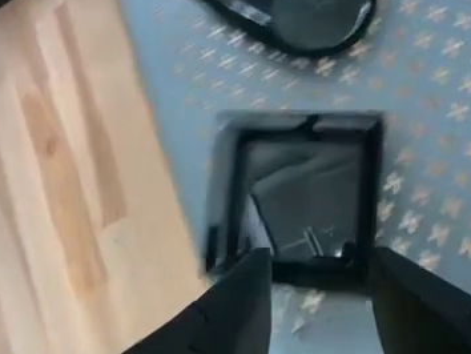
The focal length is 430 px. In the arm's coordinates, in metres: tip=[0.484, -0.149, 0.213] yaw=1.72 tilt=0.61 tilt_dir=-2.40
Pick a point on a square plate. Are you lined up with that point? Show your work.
Square plate: pixel (300, 200)
Spot straight below the gripper: (359, 270)
Error right in the image: about -0.021 m
Error up in the image: about 0.024 m
Image right, in the arm's axes = (cos(yaw), sin(yaw)) = (cos(1.72), sin(1.72)) = (-0.149, 0.989)
Image up, in the arm's axes = (-sin(yaw), cos(yaw)) = (-0.989, -0.149)
Move = error right * image right + error up * image up = -0.021 * (-0.149, 0.989) + 0.024 * (-0.989, -0.149) = (-0.021, -0.024) m
New position = tip + move = (0.484, -0.149) + (-0.021, -0.024) = (0.463, -0.173) m
Distance to move = sqrt((-0.021)^2 + (-0.024)^2) = 0.032 m
Lined up (within 0.02 m)? 0.032 >= 0.02, so no
